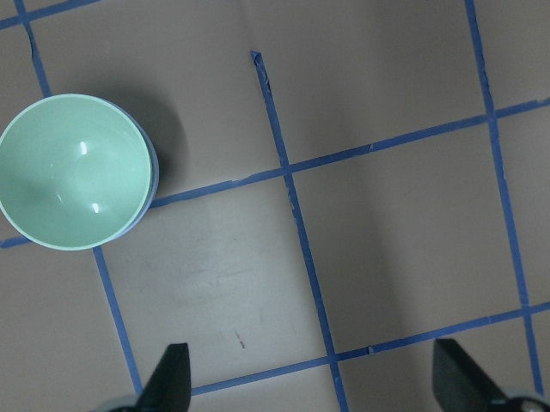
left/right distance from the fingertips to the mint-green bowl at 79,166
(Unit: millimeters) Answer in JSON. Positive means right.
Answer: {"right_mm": -238}
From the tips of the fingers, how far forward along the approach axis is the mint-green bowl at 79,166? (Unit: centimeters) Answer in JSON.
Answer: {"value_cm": 29.8}
